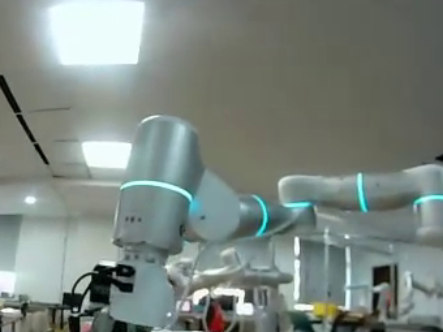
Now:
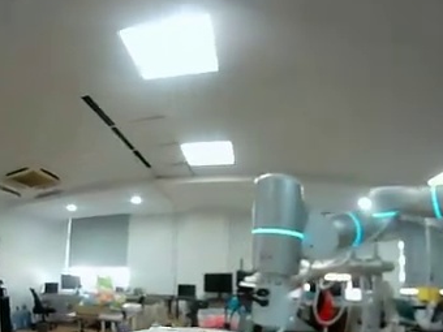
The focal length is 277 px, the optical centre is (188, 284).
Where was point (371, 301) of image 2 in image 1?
[265, 315]
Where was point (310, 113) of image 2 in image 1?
[221, 123]
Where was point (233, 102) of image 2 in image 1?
[144, 101]
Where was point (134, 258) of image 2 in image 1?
[23, 262]
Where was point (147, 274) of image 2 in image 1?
[34, 280]
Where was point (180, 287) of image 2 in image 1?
[65, 295]
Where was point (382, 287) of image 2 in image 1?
[277, 300]
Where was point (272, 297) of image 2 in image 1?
[140, 279]
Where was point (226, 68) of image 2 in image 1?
[145, 62]
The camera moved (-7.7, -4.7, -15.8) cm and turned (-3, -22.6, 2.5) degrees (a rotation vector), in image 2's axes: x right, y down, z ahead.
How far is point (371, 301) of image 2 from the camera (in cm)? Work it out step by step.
Same point in image 1: (265, 315)
Lens distortion: too large to triangulate
Depth by eye ≈ 191.1 cm
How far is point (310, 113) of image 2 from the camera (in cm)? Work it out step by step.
Same point in image 1: (221, 123)
Lens distortion: too large to triangulate
Depth by eye ≈ 211.5 cm
